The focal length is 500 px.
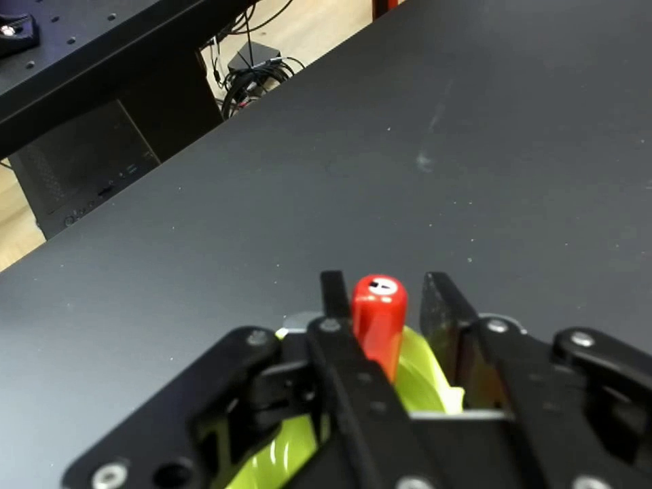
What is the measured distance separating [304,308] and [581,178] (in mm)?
181

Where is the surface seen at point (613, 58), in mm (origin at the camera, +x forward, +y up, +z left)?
(344, 124, -190)

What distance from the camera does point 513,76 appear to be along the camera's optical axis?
347 mm

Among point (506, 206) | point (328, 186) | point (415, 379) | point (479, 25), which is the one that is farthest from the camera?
point (479, 25)

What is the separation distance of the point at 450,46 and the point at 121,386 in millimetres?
316

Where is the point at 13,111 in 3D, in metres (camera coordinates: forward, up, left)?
(0.308, 0.086, 0.200)

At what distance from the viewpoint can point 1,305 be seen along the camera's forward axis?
0.307 m

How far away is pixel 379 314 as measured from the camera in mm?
155

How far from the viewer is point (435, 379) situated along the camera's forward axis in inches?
6.69

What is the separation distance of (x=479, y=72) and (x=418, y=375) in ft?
0.832

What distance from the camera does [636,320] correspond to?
10.38 inches

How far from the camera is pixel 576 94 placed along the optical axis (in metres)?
0.334

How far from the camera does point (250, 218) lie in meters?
0.317

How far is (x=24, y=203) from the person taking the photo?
4.410 ft

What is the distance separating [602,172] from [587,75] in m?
0.078

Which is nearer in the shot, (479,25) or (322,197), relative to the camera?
(322,197)

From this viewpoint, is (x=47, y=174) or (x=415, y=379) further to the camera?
(x=47, y=174)

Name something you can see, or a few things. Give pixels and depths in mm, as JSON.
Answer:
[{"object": "shiny red stick", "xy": [377, 325], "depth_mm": 157}]
